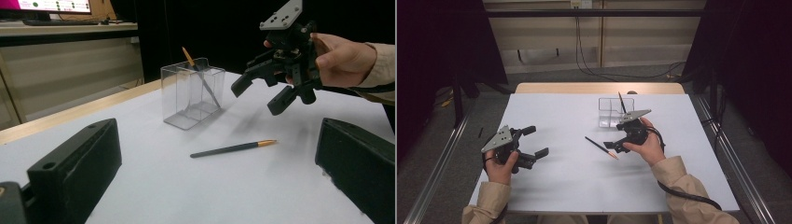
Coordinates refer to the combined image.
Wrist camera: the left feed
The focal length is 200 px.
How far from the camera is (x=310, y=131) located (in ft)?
1.215

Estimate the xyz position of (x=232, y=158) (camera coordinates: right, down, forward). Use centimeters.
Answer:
(5.0, 6.7, 28.9)

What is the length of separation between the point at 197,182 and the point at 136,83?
1750 mm

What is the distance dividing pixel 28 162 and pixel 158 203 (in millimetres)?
191

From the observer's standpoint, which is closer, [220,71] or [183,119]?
[183,119]

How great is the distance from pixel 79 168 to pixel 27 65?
1.493 m

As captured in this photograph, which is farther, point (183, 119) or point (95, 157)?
point (183, 119)

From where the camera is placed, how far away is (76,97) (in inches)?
57.47

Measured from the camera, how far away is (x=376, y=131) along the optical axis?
1.244 ft

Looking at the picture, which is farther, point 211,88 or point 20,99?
point 20,99

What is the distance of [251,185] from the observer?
246 mm

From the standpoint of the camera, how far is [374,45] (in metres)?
0.280

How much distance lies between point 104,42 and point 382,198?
172.8 centimetres

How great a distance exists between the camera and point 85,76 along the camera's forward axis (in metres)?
1.469

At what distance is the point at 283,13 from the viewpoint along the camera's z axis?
0.921ft

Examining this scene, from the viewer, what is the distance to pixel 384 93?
309 millimetres

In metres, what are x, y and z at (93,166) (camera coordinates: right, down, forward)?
(-0.036, 0.019, 0.070)
